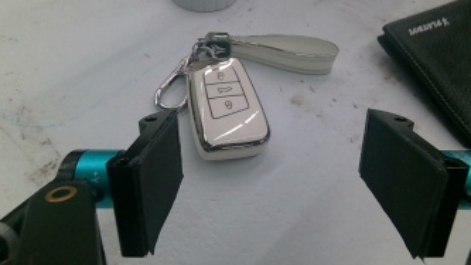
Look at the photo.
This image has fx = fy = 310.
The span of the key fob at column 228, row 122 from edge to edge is 40 mm.
